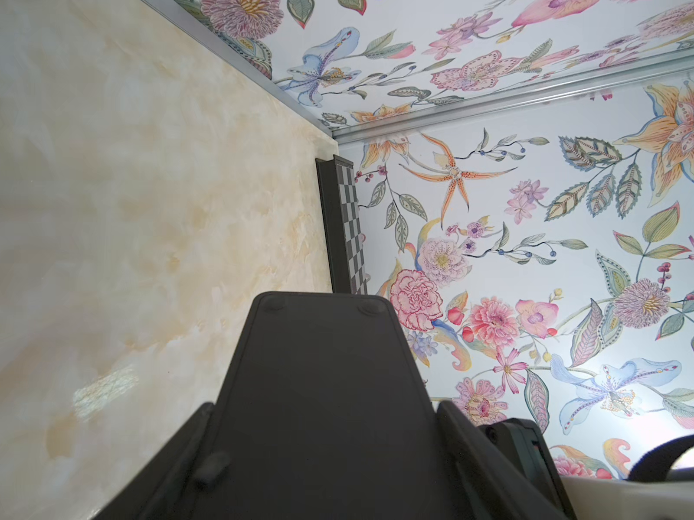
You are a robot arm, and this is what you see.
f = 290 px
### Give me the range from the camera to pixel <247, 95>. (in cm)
Approx. 33.7 centimetres

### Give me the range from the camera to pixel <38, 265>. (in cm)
Approx. 13.9 centimetres

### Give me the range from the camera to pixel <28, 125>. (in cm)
Approx. 13.7 centimetres

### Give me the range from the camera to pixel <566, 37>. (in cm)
Approx. 46.1 centimetres

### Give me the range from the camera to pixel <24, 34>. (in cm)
Approx. 13.7 centimetres

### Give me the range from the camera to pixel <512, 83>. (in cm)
Approx. 61.2 centimetres

